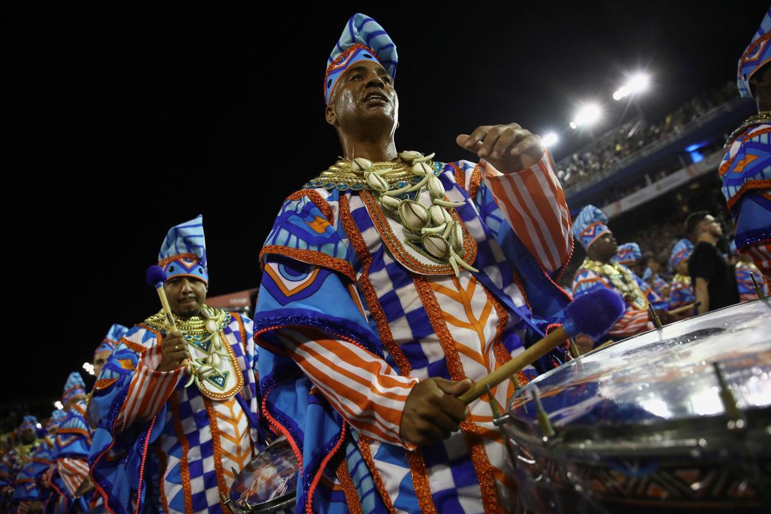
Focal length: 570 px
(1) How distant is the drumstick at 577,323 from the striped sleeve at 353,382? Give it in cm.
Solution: 35.8 centimeters
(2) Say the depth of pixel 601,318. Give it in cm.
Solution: 77.3 centimeters
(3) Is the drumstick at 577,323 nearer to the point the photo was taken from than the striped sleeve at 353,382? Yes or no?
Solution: yes
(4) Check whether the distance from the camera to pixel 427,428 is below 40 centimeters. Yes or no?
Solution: no
